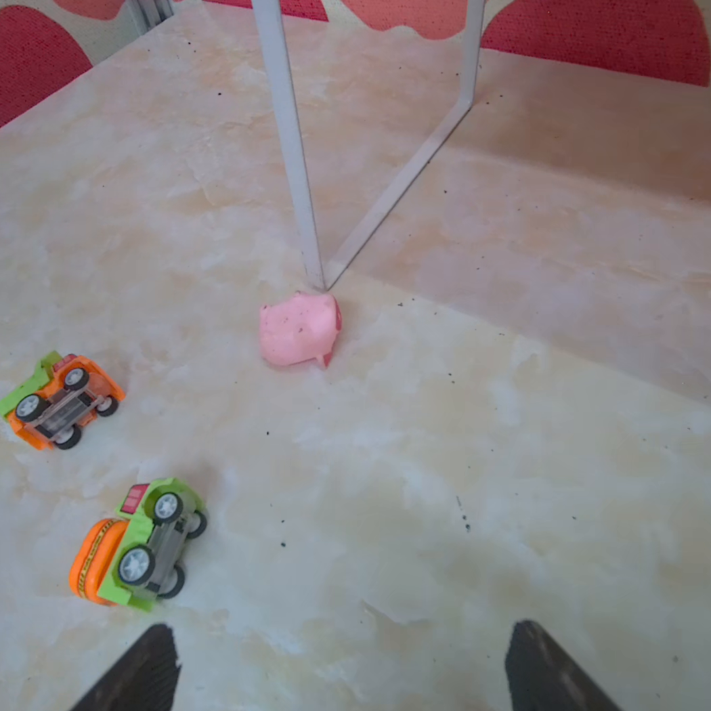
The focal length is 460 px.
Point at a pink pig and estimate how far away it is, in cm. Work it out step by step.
Pixel: (301, 323)
Edge pixels: (260, 328), (339, 330)
Size in the image = √((339 - 260)² + (330 - 328)²) = 79 px
Actual size ≈ 4.0 cm
Depth = focal length · actual size / size in the image = 460 · 4.0 / 79 = 23.3 cm
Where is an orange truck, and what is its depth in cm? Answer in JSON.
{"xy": [71, 393], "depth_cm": 22.4}
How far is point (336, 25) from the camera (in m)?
0.452
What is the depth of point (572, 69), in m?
0.358
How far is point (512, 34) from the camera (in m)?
0.384
